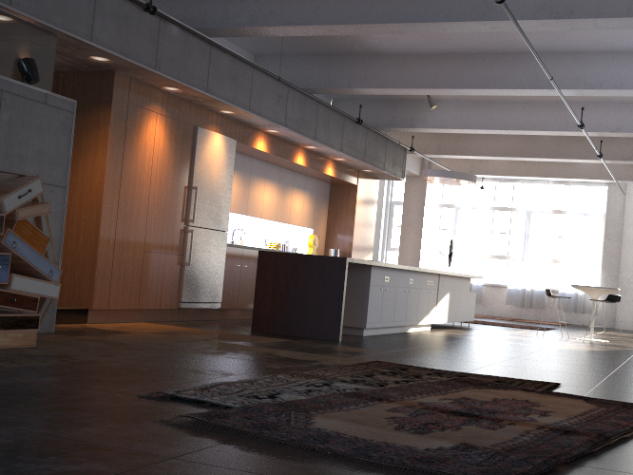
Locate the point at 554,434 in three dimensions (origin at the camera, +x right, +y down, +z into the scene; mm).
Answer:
(1222, 1013, 4219)

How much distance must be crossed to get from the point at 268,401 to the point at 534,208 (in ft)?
61.6

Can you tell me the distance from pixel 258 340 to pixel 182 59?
127 inches

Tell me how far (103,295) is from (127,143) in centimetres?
169

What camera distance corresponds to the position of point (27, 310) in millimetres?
6564

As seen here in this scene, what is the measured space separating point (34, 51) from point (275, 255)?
357 cm

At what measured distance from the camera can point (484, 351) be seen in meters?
9.90

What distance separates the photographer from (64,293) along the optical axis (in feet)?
30.5

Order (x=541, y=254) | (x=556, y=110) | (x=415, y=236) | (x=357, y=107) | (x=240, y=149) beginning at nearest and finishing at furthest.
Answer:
(x=240, y=149) < (x=556, y=110) < (x=357, y=107) < (x=415, y=236) < (x=541, y=254)

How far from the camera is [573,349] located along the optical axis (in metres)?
11.6

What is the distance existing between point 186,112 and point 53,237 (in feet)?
10.3

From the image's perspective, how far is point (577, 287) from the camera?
566 inches

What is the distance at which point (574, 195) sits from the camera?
21.9 m

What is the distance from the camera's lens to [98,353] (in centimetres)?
648

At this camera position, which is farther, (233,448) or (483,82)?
(483,82)

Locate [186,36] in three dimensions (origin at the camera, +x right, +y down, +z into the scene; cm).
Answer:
(-143, -222, 953)

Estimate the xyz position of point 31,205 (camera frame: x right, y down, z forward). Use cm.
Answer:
(-213, -24, 653)

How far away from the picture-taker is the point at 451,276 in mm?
14111

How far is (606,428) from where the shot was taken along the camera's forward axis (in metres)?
4.57

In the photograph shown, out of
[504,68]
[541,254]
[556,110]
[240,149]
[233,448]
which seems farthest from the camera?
[541,254]

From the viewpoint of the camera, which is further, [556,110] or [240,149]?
[556,110]

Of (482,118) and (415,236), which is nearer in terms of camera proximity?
(482,118)

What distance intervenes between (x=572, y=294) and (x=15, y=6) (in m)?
17.2
